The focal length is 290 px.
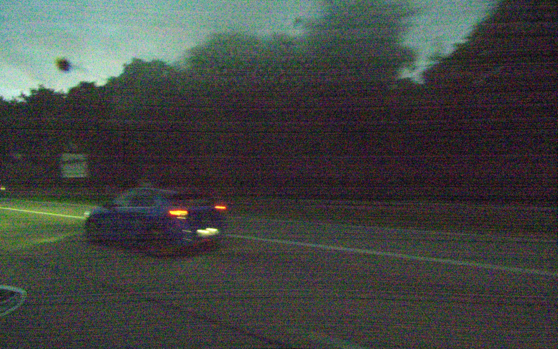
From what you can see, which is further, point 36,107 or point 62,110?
point 36,107

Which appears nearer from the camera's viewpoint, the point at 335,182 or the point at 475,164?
the point at 335,182

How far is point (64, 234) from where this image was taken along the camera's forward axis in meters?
8.39

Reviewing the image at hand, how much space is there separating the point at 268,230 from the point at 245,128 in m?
15.4

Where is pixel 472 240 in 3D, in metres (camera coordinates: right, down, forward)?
(5.19, 1.56, 7.67)

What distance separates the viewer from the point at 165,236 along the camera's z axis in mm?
5715

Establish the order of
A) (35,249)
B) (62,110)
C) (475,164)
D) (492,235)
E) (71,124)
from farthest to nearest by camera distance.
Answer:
(62,110), (71,124), (475,164), (492,235), (35,249)

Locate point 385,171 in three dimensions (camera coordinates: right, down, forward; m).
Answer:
(9.44, -0.75, 25.38)

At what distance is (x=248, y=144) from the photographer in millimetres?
22373

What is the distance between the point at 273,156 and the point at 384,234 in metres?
14.5

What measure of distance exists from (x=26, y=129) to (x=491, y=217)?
69.7m

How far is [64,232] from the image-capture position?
8.78 m

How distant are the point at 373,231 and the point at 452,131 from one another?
1058 inches

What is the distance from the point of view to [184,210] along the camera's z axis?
18.4ft

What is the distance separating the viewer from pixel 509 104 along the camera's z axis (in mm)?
21143

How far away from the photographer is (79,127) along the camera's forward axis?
41.1 meters

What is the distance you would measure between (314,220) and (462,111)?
27085 mm

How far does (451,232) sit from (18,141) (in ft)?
243

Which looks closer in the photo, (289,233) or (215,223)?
(215,223)

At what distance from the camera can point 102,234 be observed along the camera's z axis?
8436 mm

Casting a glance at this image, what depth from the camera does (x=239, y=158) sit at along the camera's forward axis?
2323 centimetres

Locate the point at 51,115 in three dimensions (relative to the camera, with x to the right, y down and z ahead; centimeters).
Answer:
(-3862, -1042, 4828)

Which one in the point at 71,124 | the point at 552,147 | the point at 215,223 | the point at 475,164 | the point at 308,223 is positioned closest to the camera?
the point at 215,223
